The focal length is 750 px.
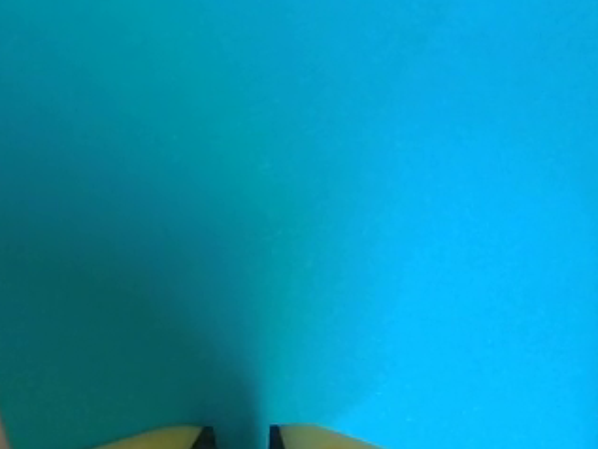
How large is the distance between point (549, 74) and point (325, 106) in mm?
41

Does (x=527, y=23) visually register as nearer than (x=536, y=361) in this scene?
Yes

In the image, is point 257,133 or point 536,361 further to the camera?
point 536,361

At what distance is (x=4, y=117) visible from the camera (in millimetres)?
65

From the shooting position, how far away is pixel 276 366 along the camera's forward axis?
94mm

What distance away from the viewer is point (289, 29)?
80 millimetres

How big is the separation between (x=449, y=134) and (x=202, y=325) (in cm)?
4.2

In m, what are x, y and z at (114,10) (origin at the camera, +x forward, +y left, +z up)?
(0.068, 0.017, 0.020)

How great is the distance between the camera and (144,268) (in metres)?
0.078

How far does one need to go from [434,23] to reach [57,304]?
0.185 ft

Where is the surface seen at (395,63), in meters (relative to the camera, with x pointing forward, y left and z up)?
(0.091, -0.012, 0.020)

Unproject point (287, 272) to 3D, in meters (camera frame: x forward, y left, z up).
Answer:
(0.091, 0.001, -0.006)

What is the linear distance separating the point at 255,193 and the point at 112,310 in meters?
0.020

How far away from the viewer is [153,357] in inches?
3.26

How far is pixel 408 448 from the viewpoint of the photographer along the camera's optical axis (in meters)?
0.115

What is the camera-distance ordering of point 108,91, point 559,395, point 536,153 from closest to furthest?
point 108,91, point 536,153, point 559,395

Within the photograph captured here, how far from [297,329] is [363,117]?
2.7 cm

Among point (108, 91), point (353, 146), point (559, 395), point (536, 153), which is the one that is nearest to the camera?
point (108, 91)

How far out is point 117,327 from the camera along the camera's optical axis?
0.079 meters

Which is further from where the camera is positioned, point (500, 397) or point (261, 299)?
point (500, 397)

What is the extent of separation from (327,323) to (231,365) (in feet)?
0.048

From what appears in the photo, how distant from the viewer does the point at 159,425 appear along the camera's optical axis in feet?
0.284

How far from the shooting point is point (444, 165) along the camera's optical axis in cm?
10.2
